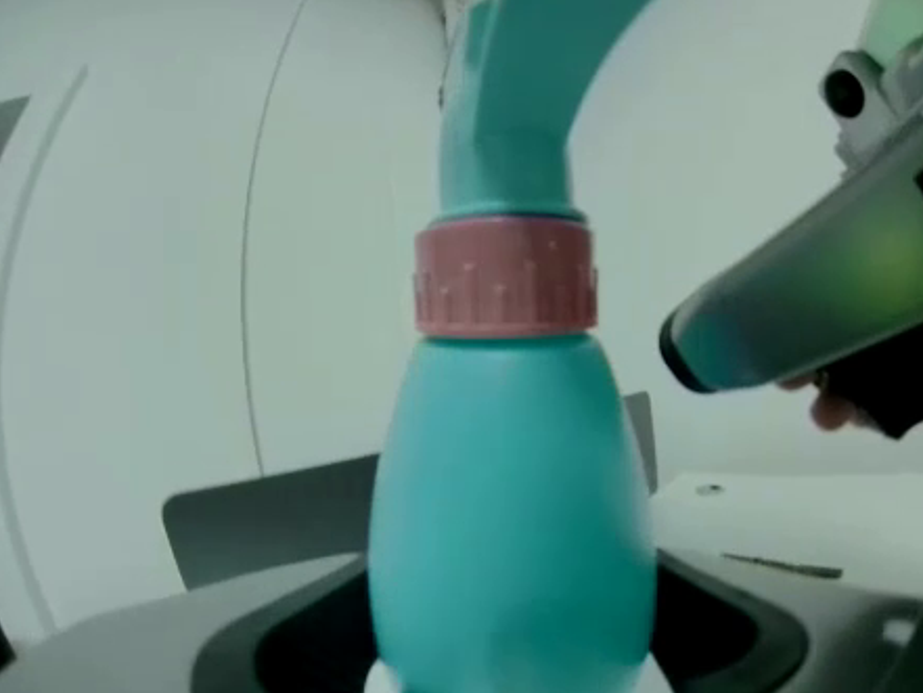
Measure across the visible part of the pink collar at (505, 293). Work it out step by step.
Real span: about 2.6 cm
Edge pixels: (505, 214), (505, 338)
Span in the image = 338 - 214 = 124 px
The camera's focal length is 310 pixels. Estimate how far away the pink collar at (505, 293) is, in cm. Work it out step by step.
Depth = focal length * real span / span in the image = 310 * 2.6 / 124 = 6.5 cm
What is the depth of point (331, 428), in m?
0.52
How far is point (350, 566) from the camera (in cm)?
8.6
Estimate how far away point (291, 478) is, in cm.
25.9
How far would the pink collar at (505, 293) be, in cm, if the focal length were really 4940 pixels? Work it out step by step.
Depth = focal length * real span / span in the image = 4940 * 2.6 / 124 = 103.6 cm
